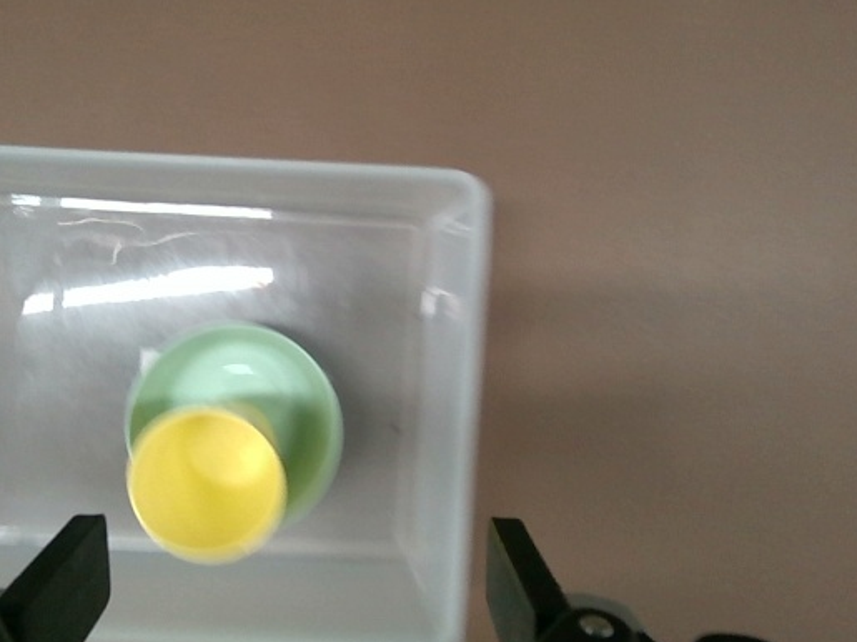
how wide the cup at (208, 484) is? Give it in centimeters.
Roughly 7.4 centimeters

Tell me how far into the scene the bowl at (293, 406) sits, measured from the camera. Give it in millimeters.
Roughly 402 millimeters

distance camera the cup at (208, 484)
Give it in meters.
Roughly 0.324 meters

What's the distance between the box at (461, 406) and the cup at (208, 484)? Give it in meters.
Roughly 0.132 meters

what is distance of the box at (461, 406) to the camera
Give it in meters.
Roughly 0.320 meters

